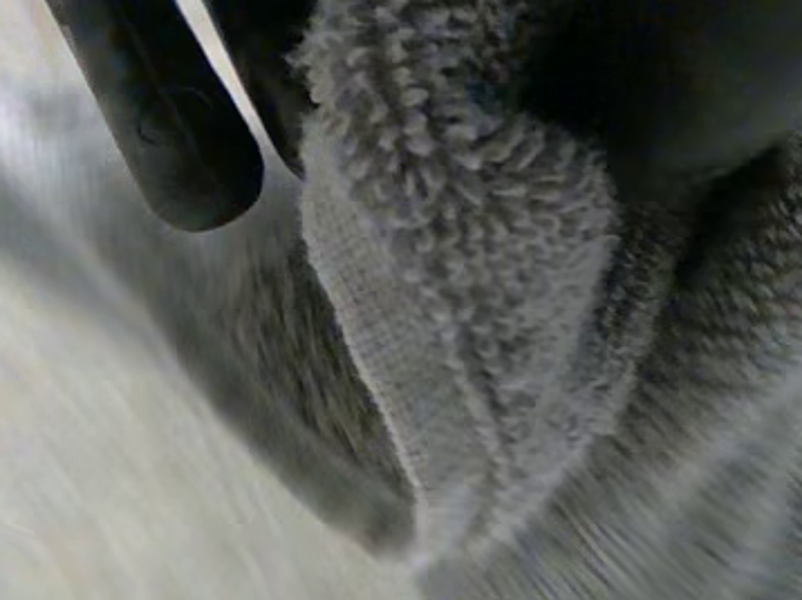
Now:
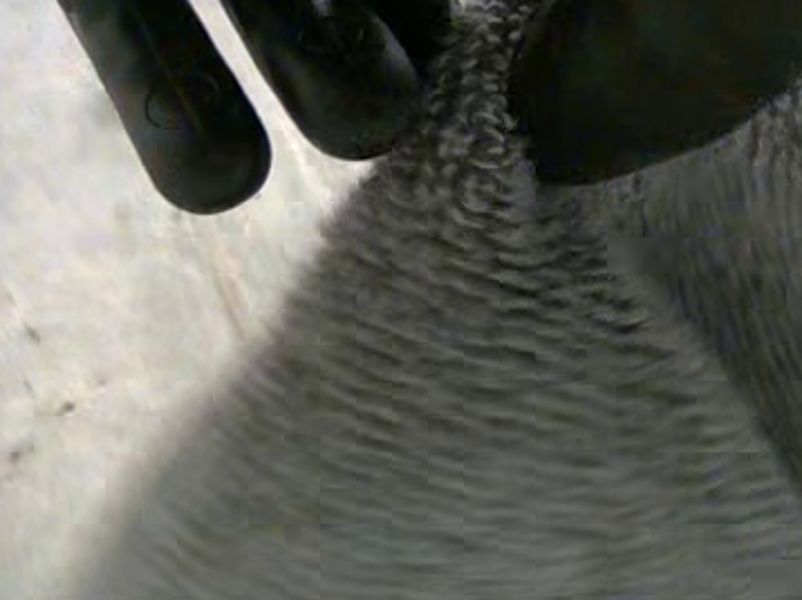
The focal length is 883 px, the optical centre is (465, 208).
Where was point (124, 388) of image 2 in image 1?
out of view
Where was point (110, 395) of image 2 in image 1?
out of view
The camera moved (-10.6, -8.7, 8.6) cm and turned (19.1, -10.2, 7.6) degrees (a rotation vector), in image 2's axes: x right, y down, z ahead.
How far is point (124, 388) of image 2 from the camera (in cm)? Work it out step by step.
Match in image 1: out of view, so can't triangulate
Estimated depth ≈ 61.5 cm
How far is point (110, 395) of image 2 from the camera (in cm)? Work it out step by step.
Match in image 1: out of view, so can't triangulate
Estimated depth ≈ 61.0 cm
